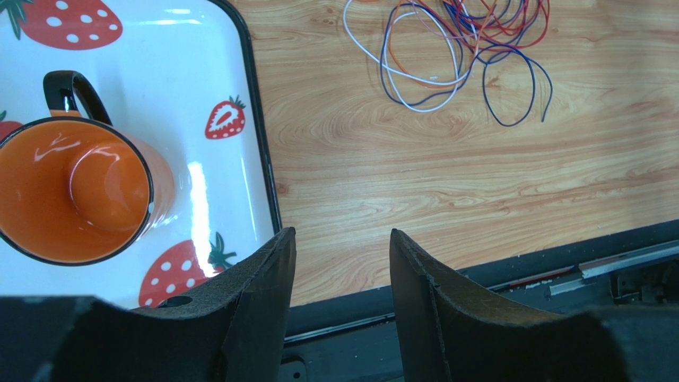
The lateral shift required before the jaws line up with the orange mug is 8.1 in to the left.
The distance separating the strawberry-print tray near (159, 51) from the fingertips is 9.8 in.
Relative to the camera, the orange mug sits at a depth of 10.7 in.
